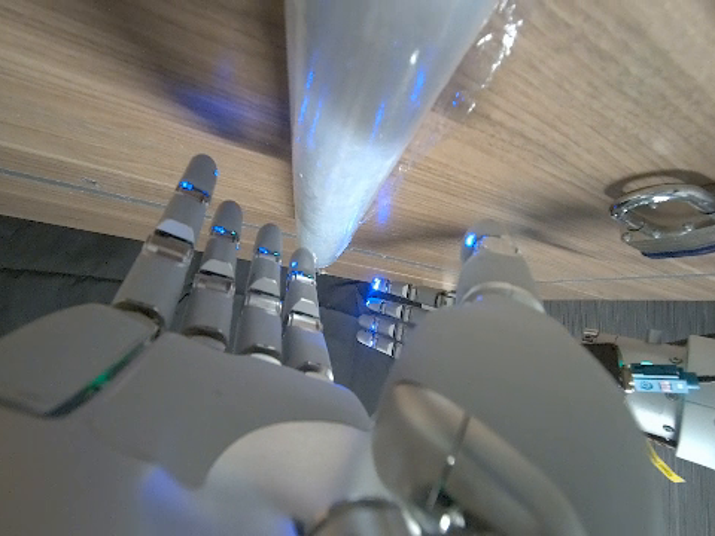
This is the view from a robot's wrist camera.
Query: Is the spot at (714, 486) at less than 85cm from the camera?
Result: nope
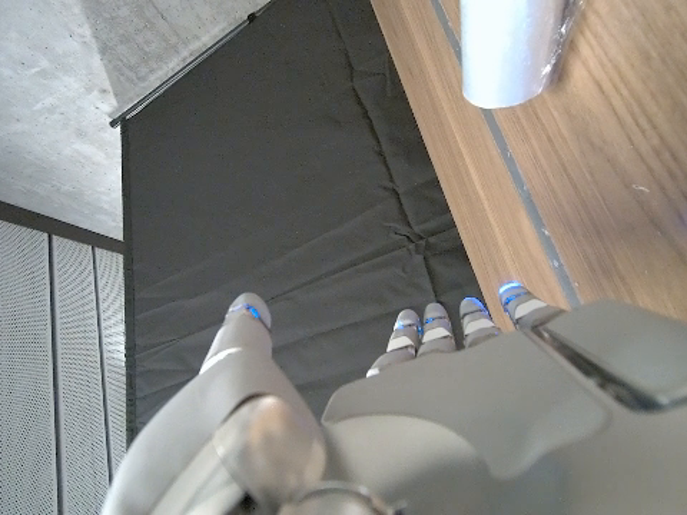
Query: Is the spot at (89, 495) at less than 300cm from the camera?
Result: yep
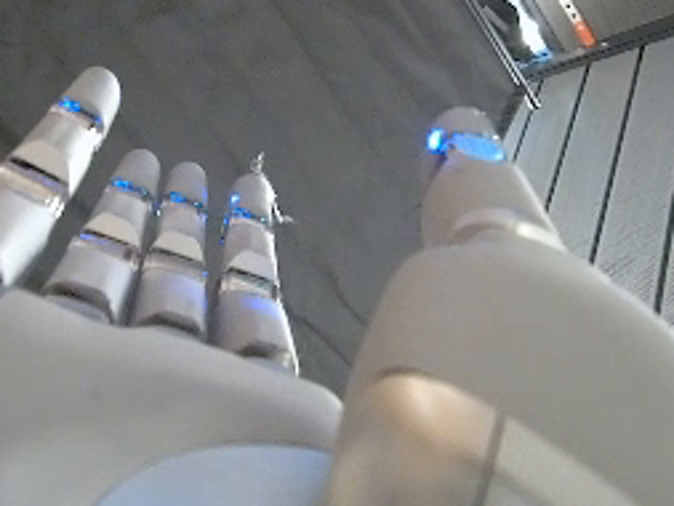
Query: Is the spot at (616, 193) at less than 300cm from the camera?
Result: yep
